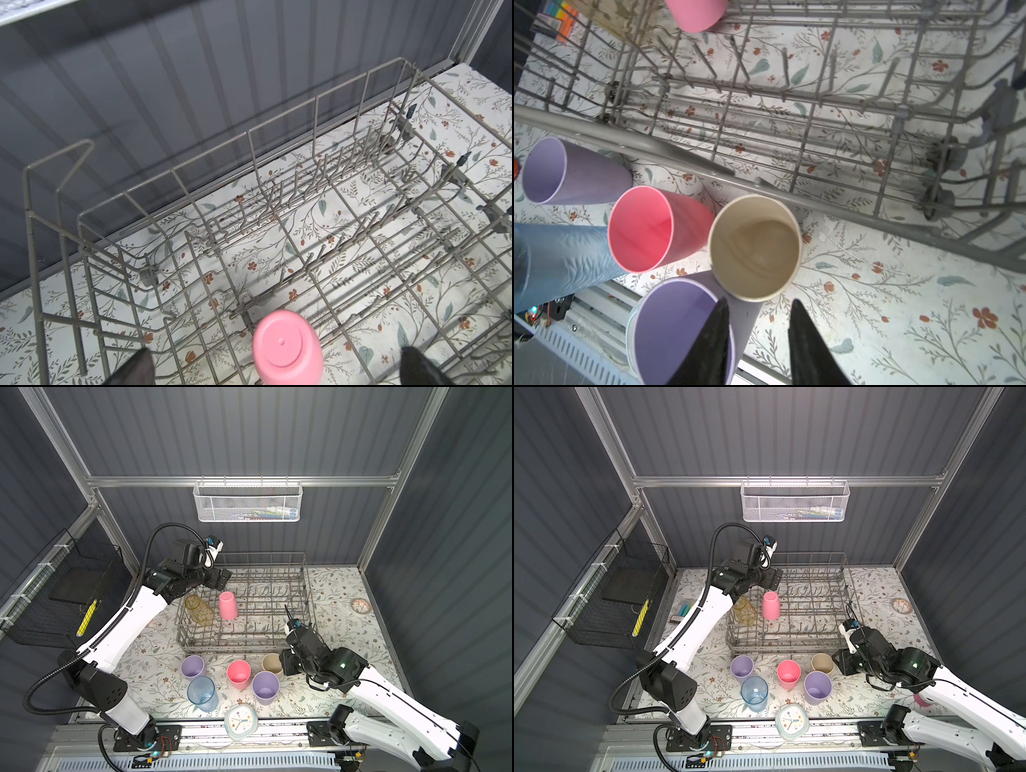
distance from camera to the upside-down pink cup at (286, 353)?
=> 23.8 centimeters
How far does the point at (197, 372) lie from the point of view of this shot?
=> 37.0 centimeters
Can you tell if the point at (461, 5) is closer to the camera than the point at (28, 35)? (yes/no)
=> no
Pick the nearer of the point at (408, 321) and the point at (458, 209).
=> the point at (408, 321)
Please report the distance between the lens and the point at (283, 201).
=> 49.2 centimeters
